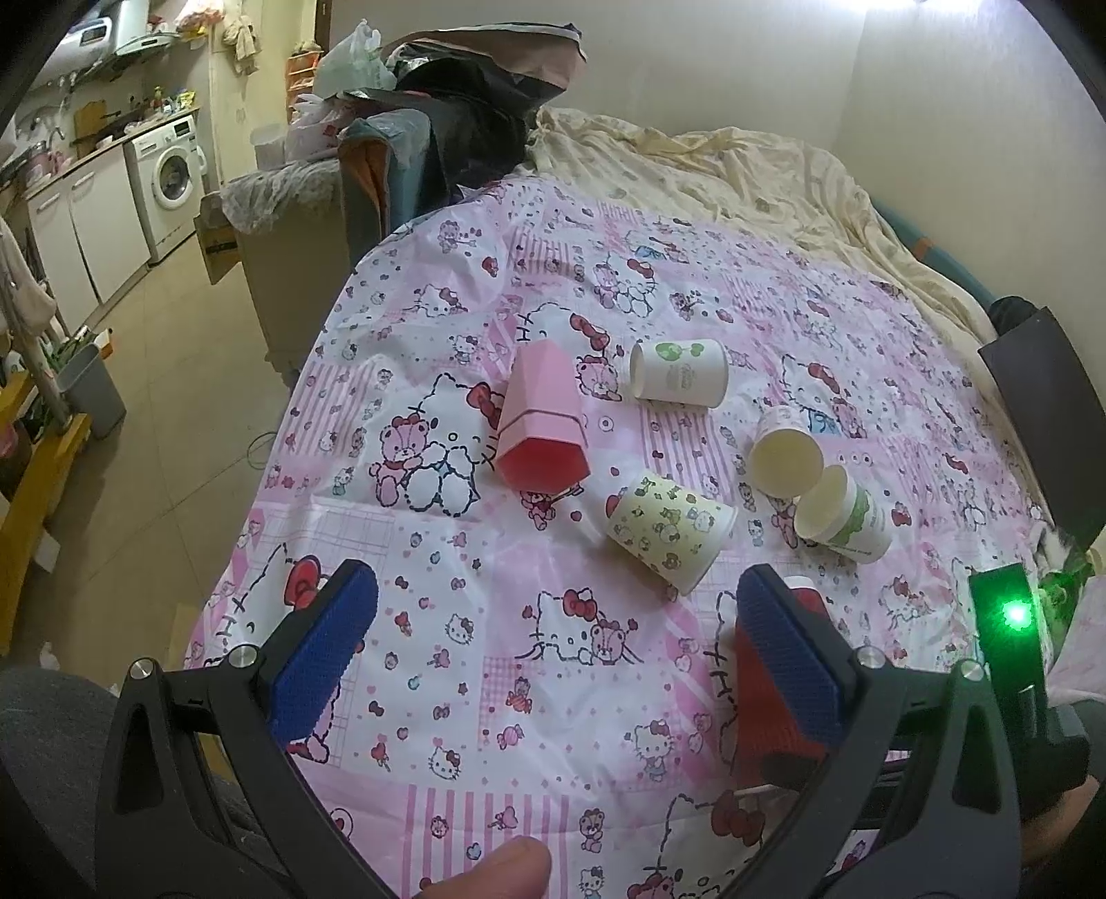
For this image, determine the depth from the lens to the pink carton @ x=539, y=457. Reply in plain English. The estimated depth of the pink carton @ x=539, y=457 from the camera is 28.7 centimetres.
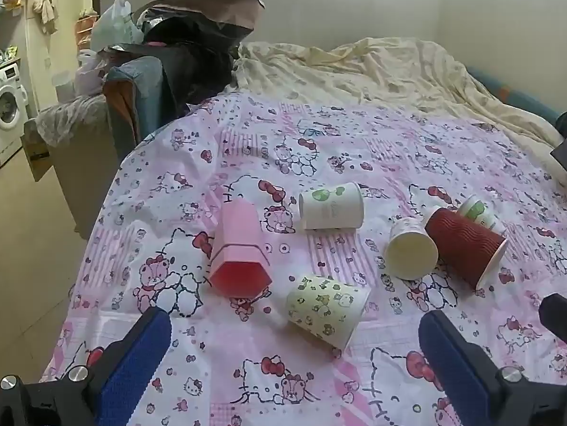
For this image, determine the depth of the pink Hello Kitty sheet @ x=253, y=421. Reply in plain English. The estimated depth of the pink Hello Kitty sheet @ x=253, y=421 from the camera is 20.9 centimetres.
